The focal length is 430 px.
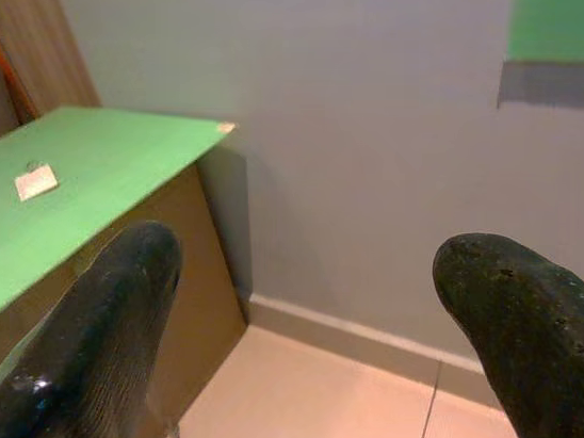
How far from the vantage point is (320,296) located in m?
0.864

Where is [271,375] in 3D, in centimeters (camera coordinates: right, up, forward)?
(-4.4, -32.1, 87.1)

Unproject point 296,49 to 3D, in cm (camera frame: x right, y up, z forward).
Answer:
(0.6, 22.5, 56.8)

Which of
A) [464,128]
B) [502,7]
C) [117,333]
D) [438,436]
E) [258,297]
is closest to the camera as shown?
[117,333]

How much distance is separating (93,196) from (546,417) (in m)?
0.567

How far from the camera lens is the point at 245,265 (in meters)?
0.908

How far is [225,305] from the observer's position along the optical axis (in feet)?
2.860

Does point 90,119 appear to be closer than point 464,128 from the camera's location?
No

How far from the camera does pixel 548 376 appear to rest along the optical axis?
0.068 m

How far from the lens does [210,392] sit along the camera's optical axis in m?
0.858

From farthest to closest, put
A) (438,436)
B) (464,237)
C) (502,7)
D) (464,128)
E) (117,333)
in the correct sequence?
1. (438,436)
2. (464,128)
3. (502,7)
4. (464,237)
5. (117,333)

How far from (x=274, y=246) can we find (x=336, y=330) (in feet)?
0.707

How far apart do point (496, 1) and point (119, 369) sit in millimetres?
499

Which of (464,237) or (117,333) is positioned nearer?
(117,333)

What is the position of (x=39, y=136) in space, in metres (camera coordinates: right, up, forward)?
(-0.455, 0.148, 0.756)

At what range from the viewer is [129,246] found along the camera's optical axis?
8.4cm

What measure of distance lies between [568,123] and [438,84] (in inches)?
5.74

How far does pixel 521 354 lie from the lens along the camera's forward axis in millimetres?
75

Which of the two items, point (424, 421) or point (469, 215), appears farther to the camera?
point (424, 421)

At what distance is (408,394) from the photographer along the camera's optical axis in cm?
81.1

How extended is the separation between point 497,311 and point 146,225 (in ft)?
0.247

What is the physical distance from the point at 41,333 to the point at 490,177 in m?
0.576

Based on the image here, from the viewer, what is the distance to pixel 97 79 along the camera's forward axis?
2.548ft
